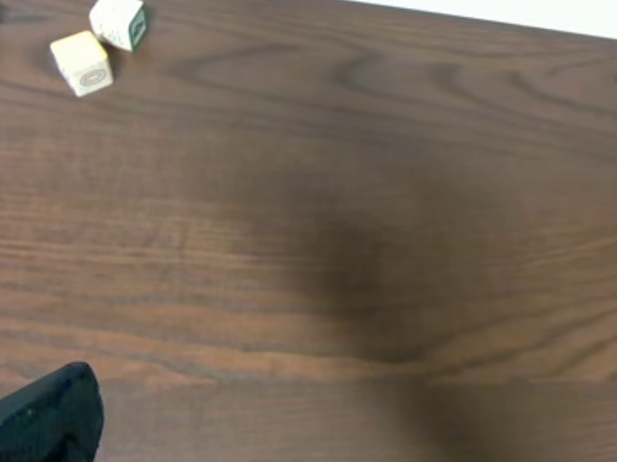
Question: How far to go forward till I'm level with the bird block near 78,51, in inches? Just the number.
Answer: 13.6

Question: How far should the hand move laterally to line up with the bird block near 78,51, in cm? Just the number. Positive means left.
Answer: +21.3

